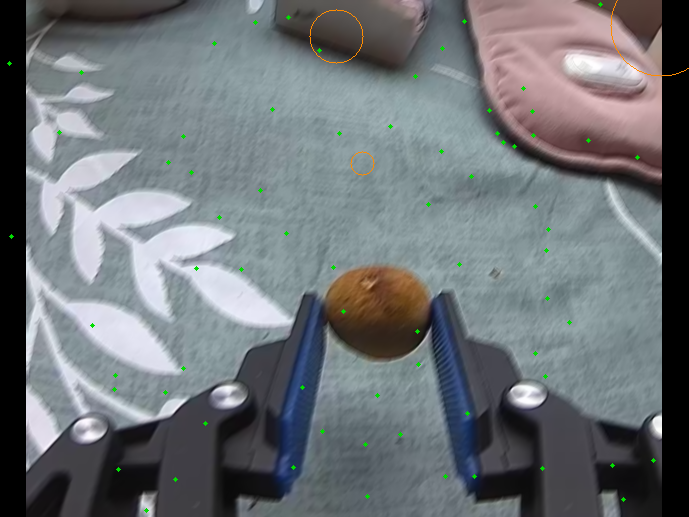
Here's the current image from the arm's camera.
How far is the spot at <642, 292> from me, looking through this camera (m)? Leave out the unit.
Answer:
0.197
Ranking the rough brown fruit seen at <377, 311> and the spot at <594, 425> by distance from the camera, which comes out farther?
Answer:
rough brown fruit seen at <377, 311>
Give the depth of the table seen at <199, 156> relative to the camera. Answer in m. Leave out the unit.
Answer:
0.193
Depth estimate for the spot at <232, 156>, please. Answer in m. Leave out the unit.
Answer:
0.197
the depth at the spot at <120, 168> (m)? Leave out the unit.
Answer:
0.182
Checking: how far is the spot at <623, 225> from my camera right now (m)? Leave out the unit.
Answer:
0.220
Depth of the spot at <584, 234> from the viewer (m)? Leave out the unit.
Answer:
0.214
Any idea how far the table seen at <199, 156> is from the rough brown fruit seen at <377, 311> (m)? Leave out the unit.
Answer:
0.119
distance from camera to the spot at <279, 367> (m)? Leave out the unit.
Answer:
0.095
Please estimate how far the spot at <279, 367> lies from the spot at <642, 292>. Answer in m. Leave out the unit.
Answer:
0.188
